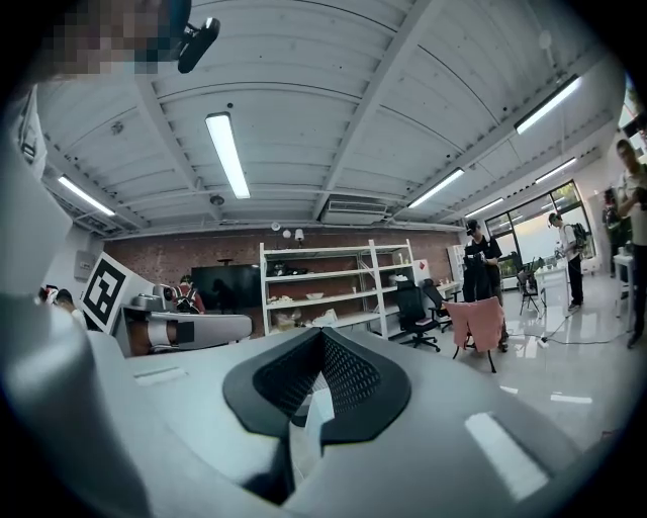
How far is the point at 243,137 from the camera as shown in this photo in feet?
4.352

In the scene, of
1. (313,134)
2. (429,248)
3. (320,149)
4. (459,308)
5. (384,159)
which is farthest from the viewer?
(429,248)

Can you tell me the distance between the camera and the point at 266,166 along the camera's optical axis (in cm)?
184.8

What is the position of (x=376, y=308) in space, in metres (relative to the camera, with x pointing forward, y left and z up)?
(2.700, -1.011, -1.011)

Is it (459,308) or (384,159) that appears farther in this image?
(384,159)

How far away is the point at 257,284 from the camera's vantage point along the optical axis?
2.325 meters

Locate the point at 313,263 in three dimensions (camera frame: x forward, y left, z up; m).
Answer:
(3.067, 0.186, -0.181)

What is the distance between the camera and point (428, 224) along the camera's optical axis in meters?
3.701

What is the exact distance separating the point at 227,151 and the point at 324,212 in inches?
80.93

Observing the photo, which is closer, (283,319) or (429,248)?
(283,319)

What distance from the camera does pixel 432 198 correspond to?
9.996 ft

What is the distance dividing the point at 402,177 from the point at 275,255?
2598 mm

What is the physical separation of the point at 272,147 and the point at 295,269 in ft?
5.827

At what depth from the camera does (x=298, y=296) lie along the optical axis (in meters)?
2.820

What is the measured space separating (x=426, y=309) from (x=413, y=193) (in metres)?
2.456

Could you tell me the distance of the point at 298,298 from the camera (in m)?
2.811

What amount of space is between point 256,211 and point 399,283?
124.65 inches

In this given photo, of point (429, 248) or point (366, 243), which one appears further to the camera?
point (429, 248)

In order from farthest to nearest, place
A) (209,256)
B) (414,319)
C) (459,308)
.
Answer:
(209,256), (414,319), (459,308)

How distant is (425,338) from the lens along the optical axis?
6.586 ft

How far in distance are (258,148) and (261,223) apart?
63.59 inches

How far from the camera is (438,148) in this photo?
1621mm

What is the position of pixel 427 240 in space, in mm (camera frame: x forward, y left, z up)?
(4145, -3203, 442)
